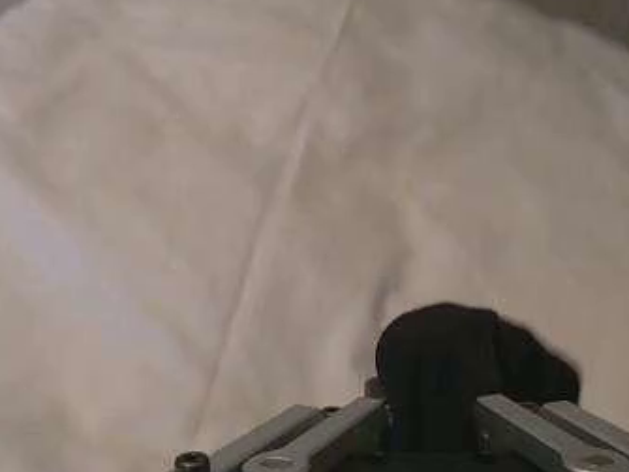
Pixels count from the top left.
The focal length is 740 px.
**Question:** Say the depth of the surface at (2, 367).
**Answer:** 13.2 inches, roughly.

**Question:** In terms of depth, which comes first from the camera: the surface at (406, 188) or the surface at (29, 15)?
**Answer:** Should be the surface at (406, 188).

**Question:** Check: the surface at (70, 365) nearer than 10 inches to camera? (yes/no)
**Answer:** No.

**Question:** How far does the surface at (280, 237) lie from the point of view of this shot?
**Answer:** Roughly 18.8 inches.

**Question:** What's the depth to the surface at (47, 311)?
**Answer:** It's about 14.7 inches away.

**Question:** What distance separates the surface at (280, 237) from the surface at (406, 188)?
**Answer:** About 6.0 inches apart.

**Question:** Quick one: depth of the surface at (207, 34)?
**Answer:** Maybe 29.5 inches.

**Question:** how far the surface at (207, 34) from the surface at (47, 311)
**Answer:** Just about 17.6 inches.

